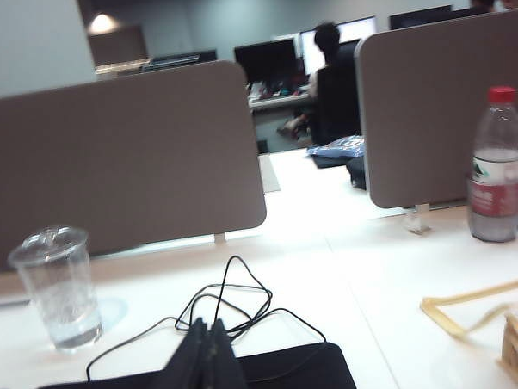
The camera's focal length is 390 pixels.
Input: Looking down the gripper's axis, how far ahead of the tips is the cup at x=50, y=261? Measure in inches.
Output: 11.3 in along the approach axis.
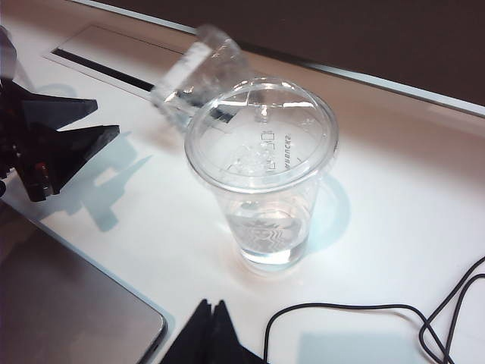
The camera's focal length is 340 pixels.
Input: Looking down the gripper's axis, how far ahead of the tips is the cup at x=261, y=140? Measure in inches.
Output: 5.1 in along the approach axis.
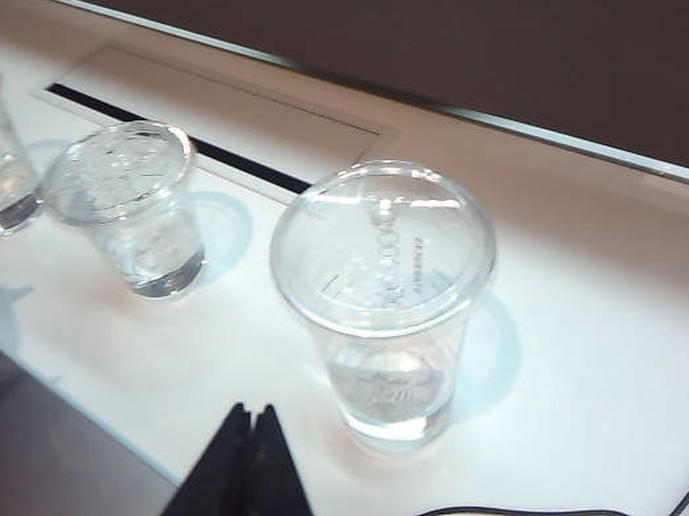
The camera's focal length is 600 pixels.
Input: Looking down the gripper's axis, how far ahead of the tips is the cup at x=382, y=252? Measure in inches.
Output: 5.6 in along the approach axis.
